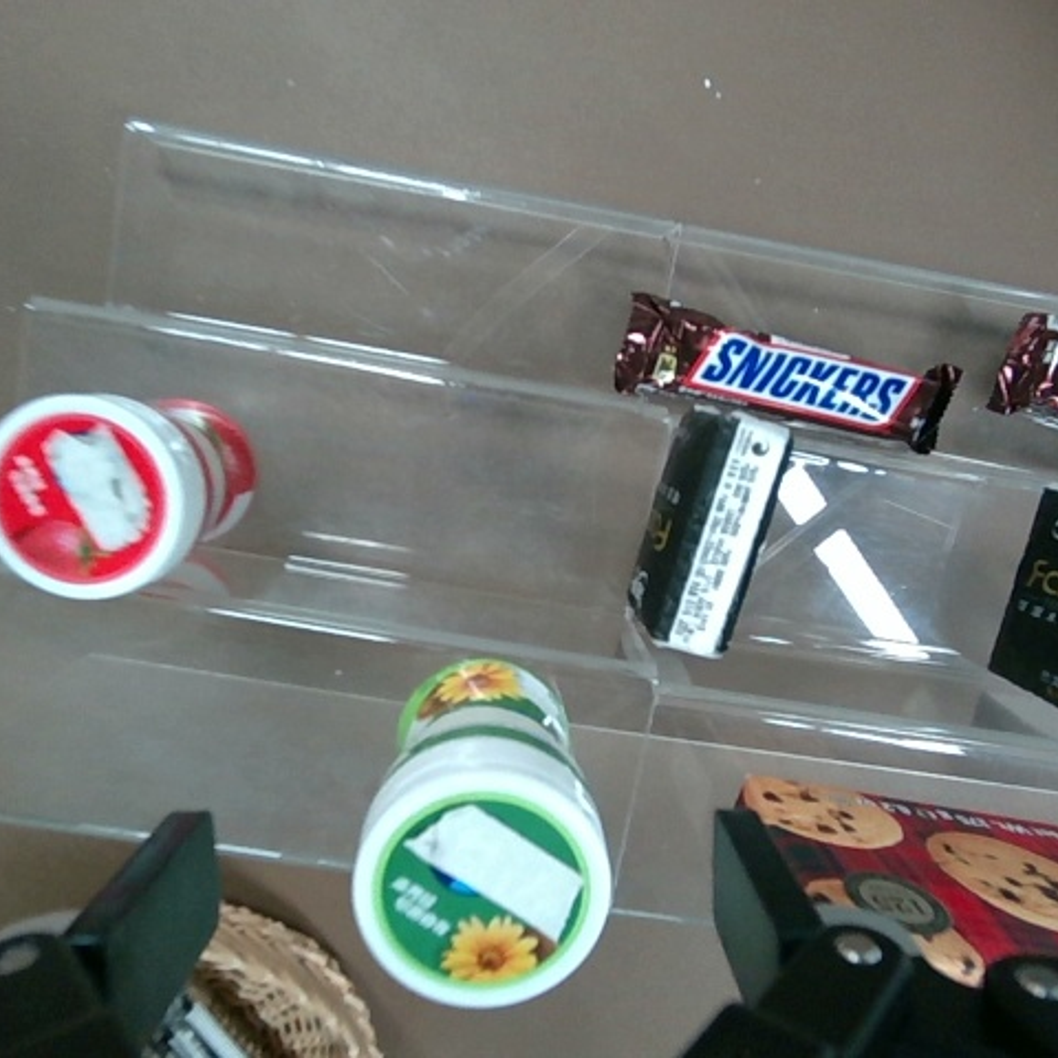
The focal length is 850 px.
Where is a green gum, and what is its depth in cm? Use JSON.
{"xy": [479, 862], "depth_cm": 17.5}
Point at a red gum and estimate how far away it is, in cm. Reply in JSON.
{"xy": [104, 497], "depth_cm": 22.1}
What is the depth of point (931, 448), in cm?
36.1
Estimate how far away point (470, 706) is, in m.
0.220
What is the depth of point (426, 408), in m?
0.391
